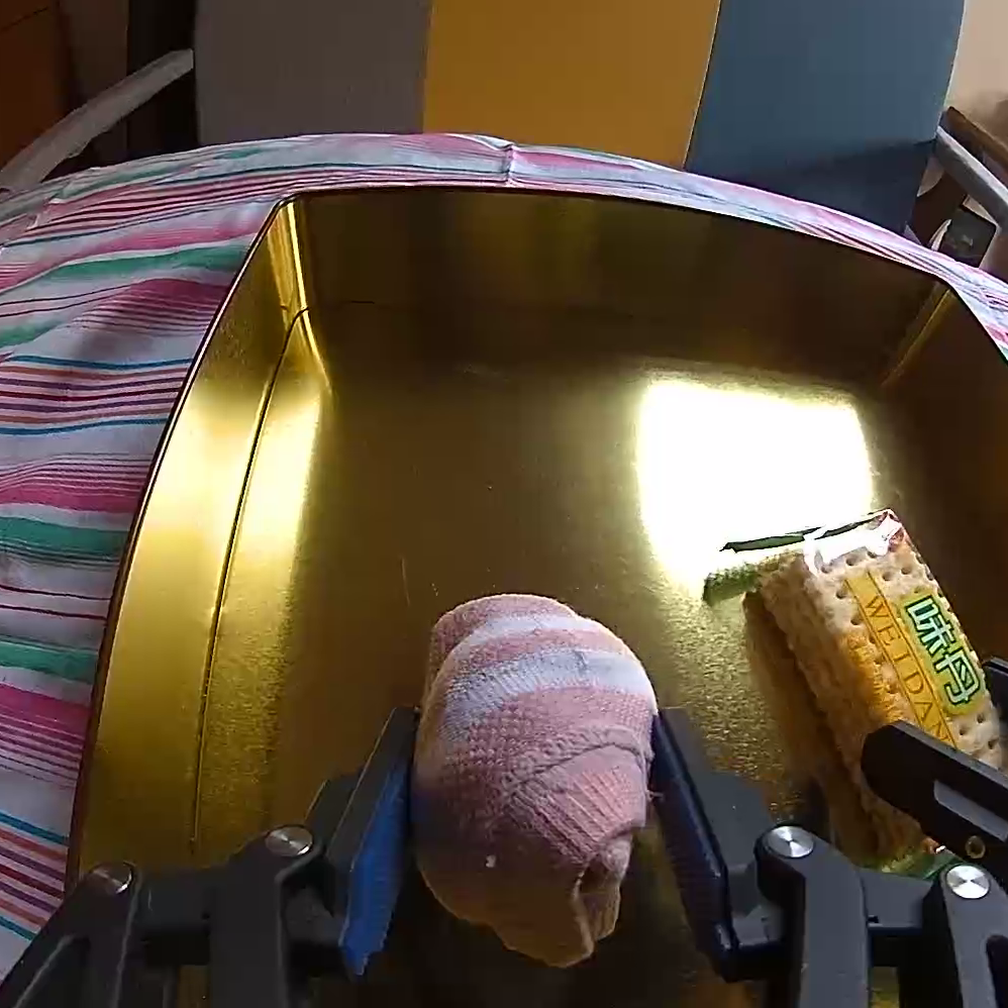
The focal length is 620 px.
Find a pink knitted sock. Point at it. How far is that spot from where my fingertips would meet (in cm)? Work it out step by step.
Where the fingertips would meet: pixel (535, 719), depth ≈ 13.1 cm
Pink knitted sock: pixel (536, 707), depth ≈ 10.2 cm
Ahead = object depth - fingertip depth = 10.2 - 13.1 = -2.9 cm
Right of the fingertips ≈ 0.0 cm
Down from the fingertips ≈ -1.0 cm
Total distance = √(ahead² + right² + down²) = √((-2.9)² + 0.0² + (-1.0)²) = 3.1 cm
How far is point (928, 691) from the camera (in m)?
0.131
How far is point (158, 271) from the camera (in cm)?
23.4
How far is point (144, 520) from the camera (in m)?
0.109
